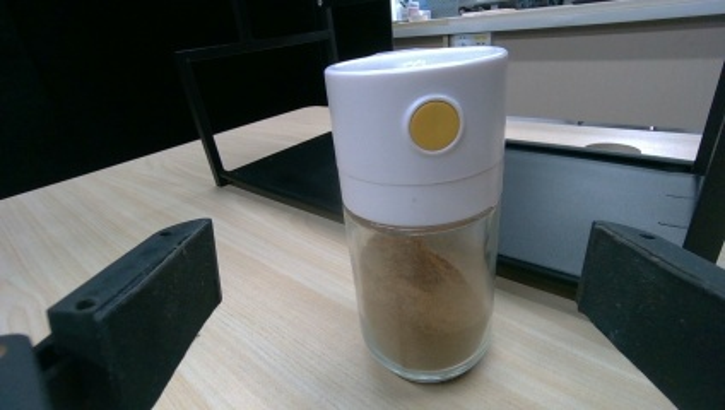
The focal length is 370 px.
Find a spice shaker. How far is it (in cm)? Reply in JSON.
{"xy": [416, 98], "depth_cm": 11.1}
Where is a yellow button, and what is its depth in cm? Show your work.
Location: (433, 125)
Edges: (409, 126), (459, 126)
Apparent span = 459 - 409 = 50 px
True span ≈ 1.5 cm
Depth = focal length * true span / apparent span = 370 * 1.5 / 50 = 11.1 cm
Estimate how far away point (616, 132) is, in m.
0.455
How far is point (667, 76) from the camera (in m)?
1.287
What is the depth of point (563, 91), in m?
1.534
